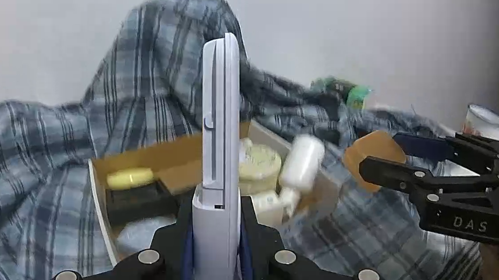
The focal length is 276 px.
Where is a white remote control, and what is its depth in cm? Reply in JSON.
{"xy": [219, 171], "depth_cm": 9.2}
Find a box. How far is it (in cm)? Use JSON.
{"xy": [171, 158], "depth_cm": 36.3}
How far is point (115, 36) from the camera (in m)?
0.449
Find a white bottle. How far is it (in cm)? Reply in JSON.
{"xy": [301, 162], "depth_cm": 28.0}
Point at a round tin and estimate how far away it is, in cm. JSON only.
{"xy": [258, 162], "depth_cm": 30.1}
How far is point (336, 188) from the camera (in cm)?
27.5
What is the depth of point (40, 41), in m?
0.398
